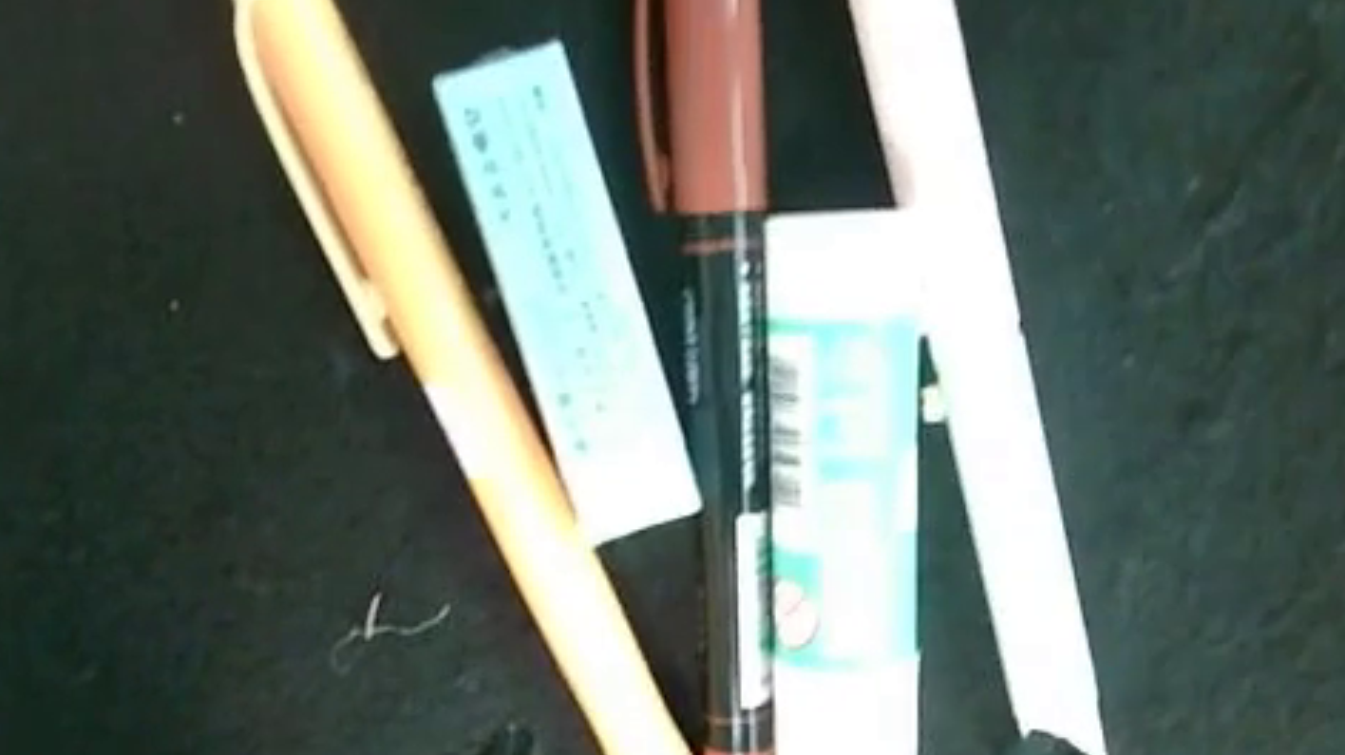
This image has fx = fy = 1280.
If the photo were cut along a vertical line running between the glue stick seen at 842,556 and the orange pen seen at 445,340, which piece would hold the glue stick seen at 842,556, the right or left one?
a: left b: right
b
Relative to the orange pen seen at 445,340, is the camera's pointing error a leftward one?
a: no b: yes
a
In a horizontally mirrored copy of this shot, the light blue eraser seen at 565,286 sits on which side of the white stick seen at 973,317, right or left?
a: right b: left
a
After turning this image a quarter turn clockwise, is the light blue eraser seen at 565,286 below or above the white stick seen at 973,317?
a: below b: above
b
